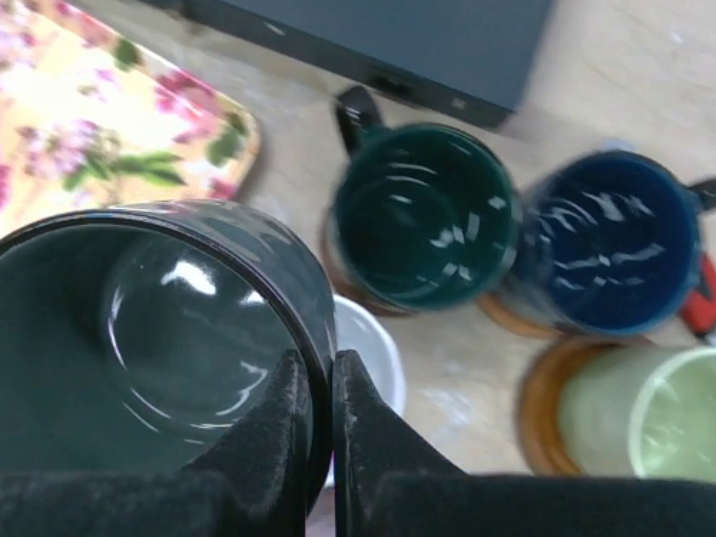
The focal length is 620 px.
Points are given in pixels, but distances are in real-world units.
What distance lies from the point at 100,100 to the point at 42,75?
0.123ft

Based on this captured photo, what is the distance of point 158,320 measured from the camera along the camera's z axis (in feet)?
0.605

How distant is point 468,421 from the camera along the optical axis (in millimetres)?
378

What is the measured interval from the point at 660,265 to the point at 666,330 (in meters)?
0.092

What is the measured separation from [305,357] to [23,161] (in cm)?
30.5

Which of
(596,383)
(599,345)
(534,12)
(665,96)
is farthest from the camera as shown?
(665,96)

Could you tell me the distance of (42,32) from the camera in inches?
14.38

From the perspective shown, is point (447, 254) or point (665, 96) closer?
point (447, 254)

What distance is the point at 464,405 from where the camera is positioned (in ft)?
1.244

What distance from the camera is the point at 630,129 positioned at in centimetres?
40.8

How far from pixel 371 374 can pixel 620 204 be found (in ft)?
0.534

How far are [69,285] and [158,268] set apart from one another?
0.026m

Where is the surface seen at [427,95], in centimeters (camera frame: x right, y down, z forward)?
(4.0, -10.0, 36.6)

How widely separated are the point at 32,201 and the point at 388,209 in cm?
20.7

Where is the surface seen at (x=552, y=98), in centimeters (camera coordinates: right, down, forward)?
(12.2, -10.7, 40.4)

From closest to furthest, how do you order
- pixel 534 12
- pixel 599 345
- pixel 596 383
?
1. pixel 596 383
2. pixel 534 12
3. pixel 599 345

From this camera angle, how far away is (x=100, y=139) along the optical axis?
14.30 inches

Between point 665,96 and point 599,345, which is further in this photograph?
point 665,96

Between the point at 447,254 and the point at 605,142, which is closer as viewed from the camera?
the point at 447,254

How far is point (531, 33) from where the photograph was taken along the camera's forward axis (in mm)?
358

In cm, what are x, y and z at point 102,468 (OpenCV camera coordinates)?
(-7.0, 5.5, 16.4)

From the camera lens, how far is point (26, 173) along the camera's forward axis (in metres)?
0.355

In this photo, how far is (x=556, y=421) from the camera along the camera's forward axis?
371 mm
